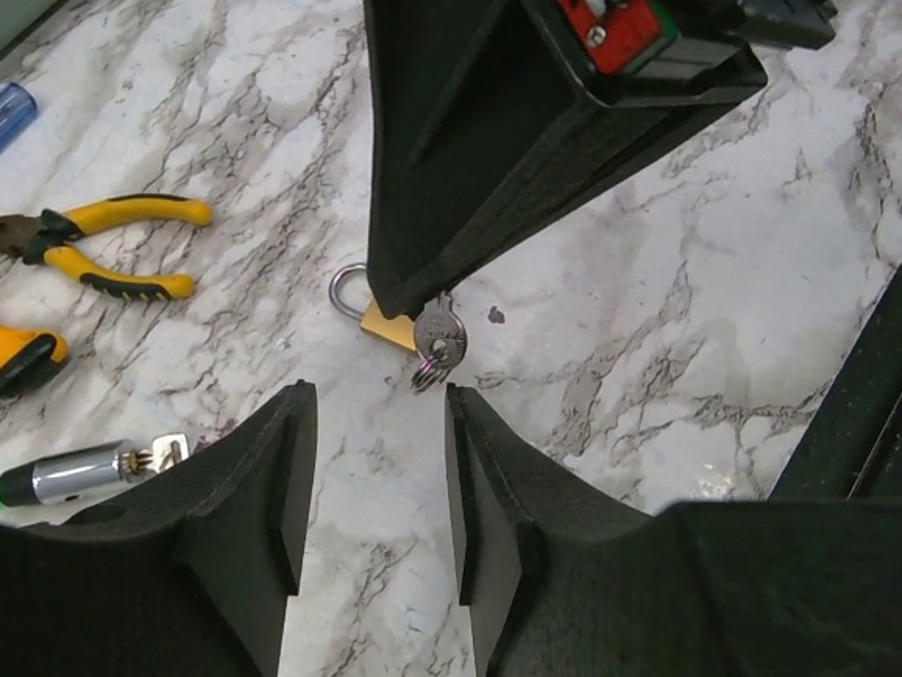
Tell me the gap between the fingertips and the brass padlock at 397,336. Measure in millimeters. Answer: 136 millimeters
